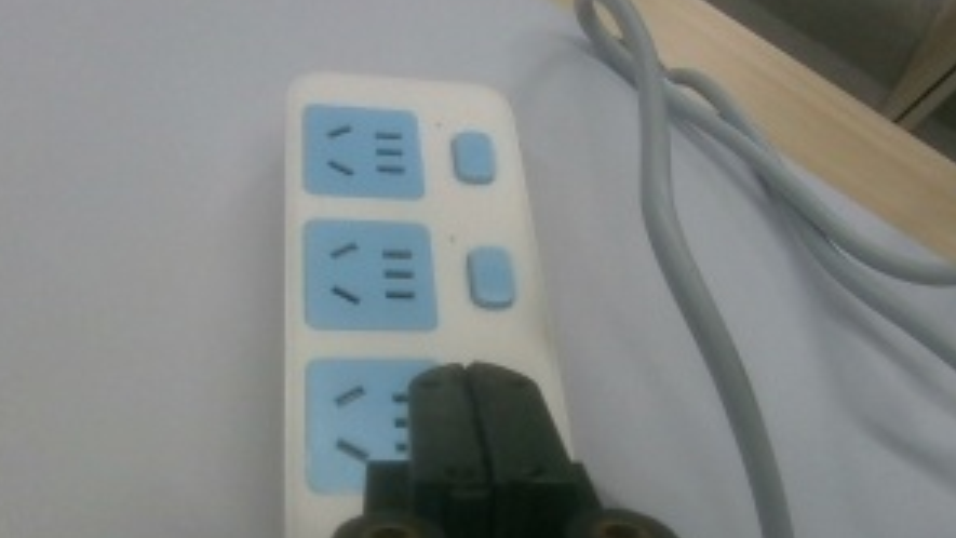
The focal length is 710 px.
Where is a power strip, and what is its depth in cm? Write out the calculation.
Position in the image: (413, 251)
Endpoints: (286, 340), (549, 340)
Size in pixels = 549 - 286 = 263 px
Real size ≈ 6.8 cm
Depth = focal length · real size / size in pixels = 710 · 6.8 / 263 = 18.4 cm
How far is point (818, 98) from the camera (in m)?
0.339
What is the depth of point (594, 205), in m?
0.251
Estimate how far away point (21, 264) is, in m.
0.200
